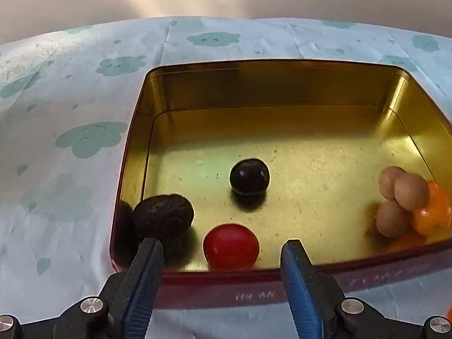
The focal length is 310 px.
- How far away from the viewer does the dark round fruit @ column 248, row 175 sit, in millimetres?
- 203 mm or so.
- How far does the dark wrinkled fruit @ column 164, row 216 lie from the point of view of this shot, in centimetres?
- I'd say 17 cm.
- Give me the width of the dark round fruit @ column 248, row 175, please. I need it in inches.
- It's about 1 in across.
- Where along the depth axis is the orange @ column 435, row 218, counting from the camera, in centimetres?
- It's 17 cm away.
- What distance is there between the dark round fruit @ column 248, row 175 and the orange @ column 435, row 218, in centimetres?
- 13 cm or so.
